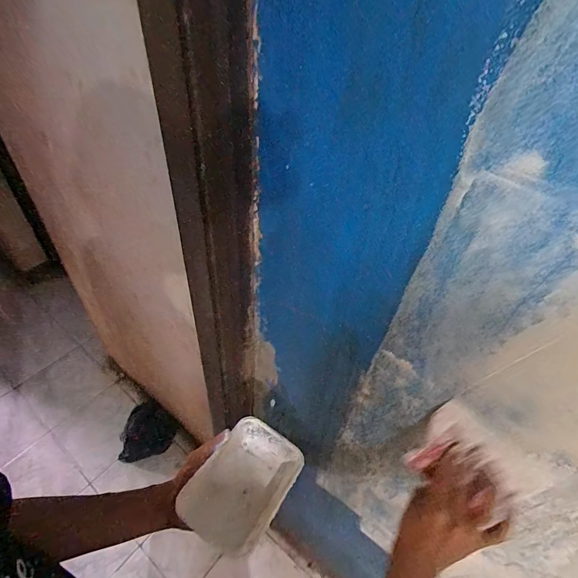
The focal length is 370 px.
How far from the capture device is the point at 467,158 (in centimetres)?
27.9

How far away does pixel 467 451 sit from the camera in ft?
1.392

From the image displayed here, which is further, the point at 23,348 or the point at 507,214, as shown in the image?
the point at 23,348

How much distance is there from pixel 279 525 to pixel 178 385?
1.986 feet

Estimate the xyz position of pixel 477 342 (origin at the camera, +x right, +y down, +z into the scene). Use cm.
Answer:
(18.6, 5.2, 36.0)

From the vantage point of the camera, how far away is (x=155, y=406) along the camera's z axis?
1.535m

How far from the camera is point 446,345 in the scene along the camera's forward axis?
386 mm

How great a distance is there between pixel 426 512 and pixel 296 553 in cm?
108.9

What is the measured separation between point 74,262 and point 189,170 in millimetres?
861

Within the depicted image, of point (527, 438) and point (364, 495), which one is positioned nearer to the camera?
point (527, 438)

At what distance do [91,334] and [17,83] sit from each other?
140.6 centimetres

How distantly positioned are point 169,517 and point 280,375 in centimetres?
27.4

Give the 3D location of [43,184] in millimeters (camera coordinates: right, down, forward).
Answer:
(-617, -263, 920)

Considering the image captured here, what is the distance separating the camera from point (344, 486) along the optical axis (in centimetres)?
73.4

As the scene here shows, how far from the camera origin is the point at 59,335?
5.895 ft

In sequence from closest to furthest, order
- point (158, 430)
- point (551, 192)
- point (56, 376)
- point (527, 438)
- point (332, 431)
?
1. point (551, 192)
2. point (527, 438)
3. point (332, 431)
4. point (158, 430)
5. point (56, 376)

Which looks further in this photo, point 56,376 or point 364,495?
point 56,376

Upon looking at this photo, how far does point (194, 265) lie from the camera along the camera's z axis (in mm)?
553

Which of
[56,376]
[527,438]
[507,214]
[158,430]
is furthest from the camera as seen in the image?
[56,376]

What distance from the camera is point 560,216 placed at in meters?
0.260

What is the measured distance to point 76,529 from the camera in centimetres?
45.6

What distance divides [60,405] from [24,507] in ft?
4.552

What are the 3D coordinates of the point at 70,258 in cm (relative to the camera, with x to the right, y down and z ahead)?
(-66.5, -9.2, 111.2)
